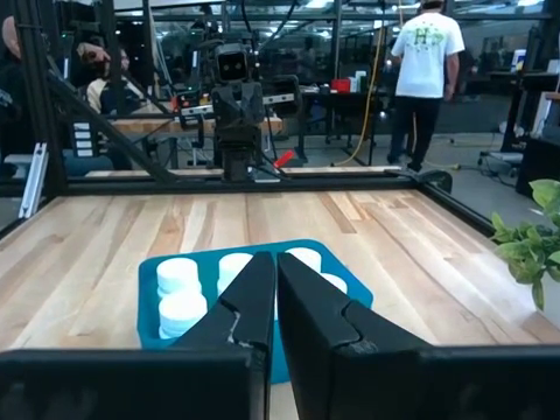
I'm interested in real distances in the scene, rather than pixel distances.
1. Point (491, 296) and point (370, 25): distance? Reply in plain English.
Between point (491, 296) and point (370, 25), the distance is 4.001 metres.
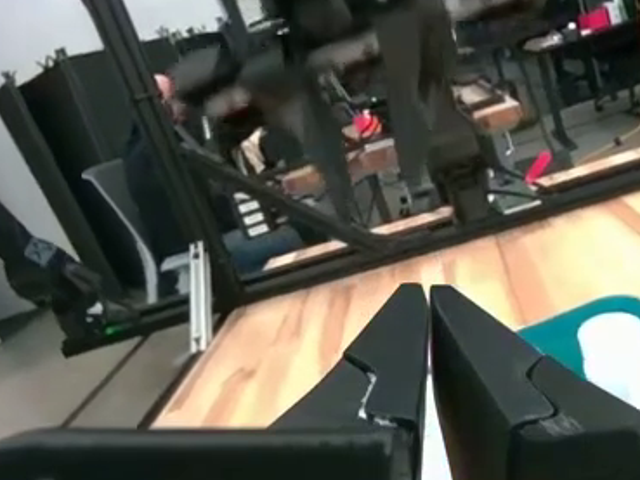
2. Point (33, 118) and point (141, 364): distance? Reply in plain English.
Between point (33, 118) and point (141, 364), the distance is 1.740 metres.
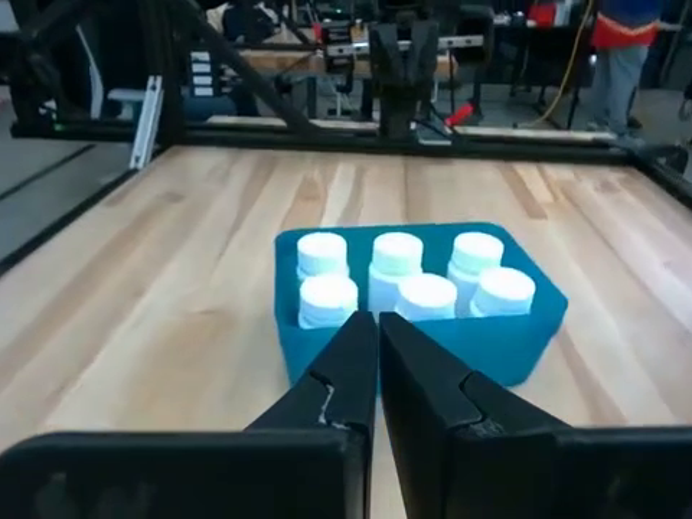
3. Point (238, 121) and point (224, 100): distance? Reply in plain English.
Between point (238, 121) and point (224, 100), the distance is 1.067 metres.
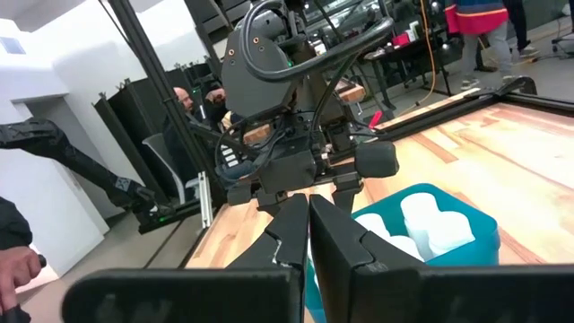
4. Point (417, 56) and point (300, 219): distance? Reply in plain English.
Between point (417, 56) and point (300, 219), the distance is 4.184 metres.
